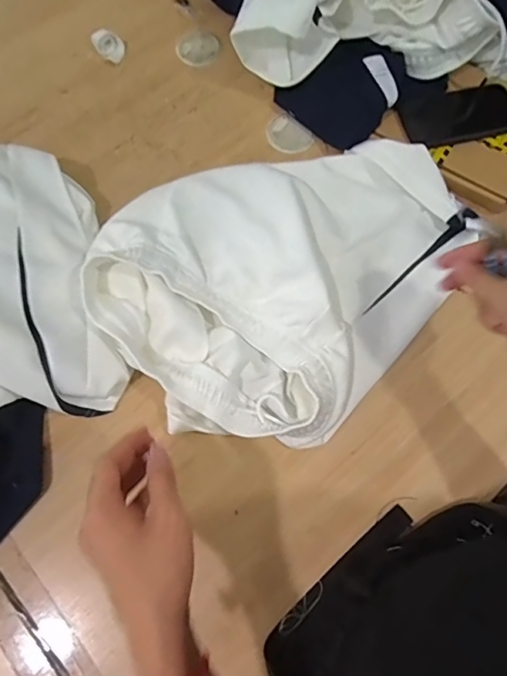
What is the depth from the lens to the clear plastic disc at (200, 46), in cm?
72.9
